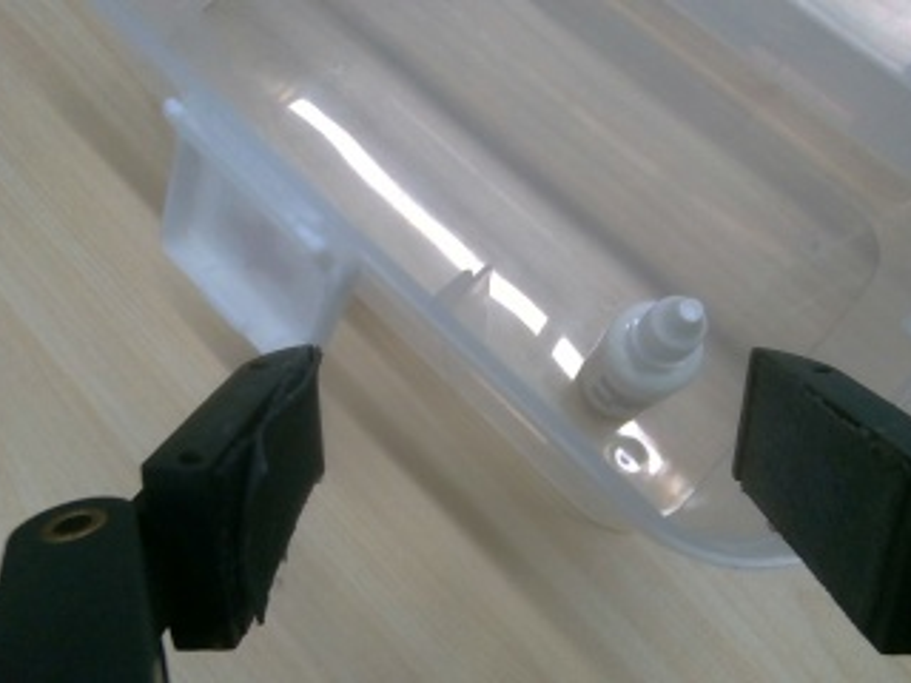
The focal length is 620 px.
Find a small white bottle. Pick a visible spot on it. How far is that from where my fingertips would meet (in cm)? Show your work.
Where the fingertips would meet: at (520, 377), depth ≈ 11.2 cm
Small white bottle: at (647, 357), depth ≈ 17.9 cm
Ahead = object depth - fingertip depth = 17.9 - 11.2 = 6.7 cm
Right of the fingertips ≈ 4.2 cm
Down from the fingertips ≈ -0.2 cm
Distance = √(ahead² + right² + down²) = √(6.7² + 4.2² + (-0.2)²) = 7.9 cm
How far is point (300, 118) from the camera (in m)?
0.28
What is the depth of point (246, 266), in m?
0.19
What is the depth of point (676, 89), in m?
0.28
